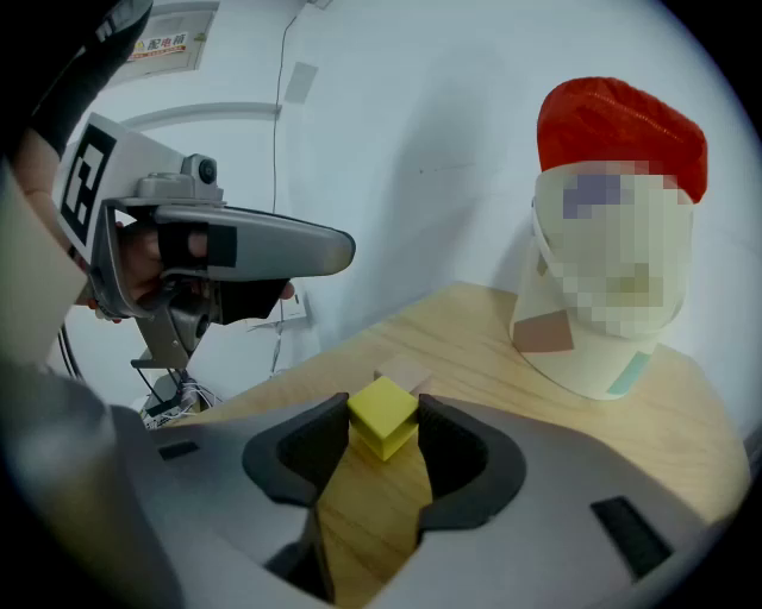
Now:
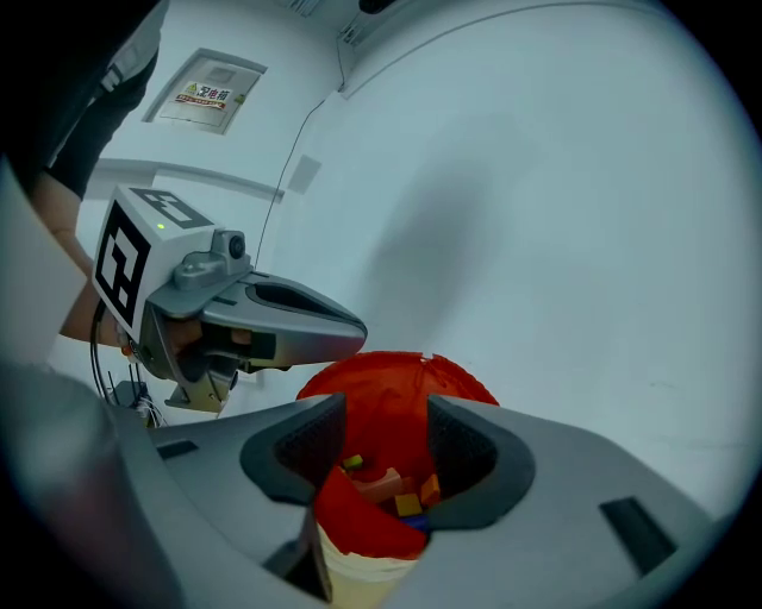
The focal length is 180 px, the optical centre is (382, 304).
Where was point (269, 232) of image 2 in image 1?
[276, 151]
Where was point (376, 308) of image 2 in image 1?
[468, 152]
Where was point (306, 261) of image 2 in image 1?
[340, 155]
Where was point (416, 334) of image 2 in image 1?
[524, 161]
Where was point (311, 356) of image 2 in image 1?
on the gripper
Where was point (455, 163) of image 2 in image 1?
out of view
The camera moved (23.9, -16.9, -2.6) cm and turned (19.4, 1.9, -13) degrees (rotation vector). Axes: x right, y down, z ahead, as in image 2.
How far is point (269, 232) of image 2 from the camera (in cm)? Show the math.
Match in image 1: (276, 151)
Lens distortion: too large to triangulate
Depth by eye ≈ 83.6 cm
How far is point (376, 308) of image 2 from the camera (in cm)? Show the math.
Match in image 1: (468, 152)
Lens distortion: too large to triangulate
Depth by eye ≈ 40.8 cm
